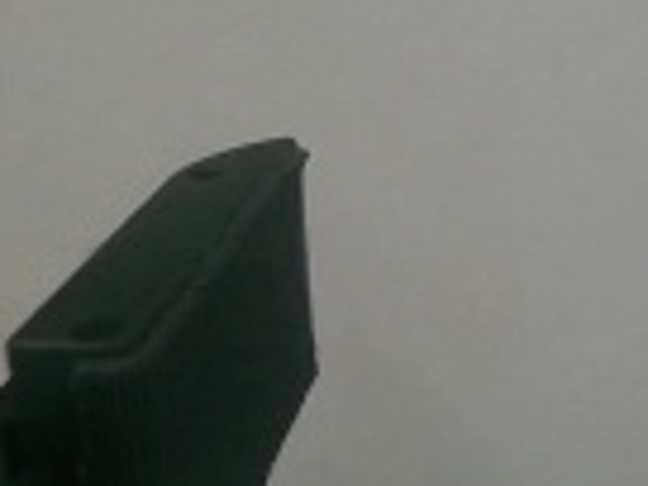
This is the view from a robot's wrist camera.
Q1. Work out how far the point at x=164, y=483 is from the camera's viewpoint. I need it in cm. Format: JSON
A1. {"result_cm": 7.2}

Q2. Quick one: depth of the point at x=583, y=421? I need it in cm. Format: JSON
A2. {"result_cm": 16.6}

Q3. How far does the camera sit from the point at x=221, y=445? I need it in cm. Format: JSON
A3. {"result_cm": 8.1}

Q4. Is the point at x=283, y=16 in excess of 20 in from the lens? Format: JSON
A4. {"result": false}

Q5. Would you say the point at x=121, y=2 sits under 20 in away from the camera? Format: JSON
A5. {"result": true}

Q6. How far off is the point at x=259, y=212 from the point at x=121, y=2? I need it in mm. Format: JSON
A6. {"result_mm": 164}

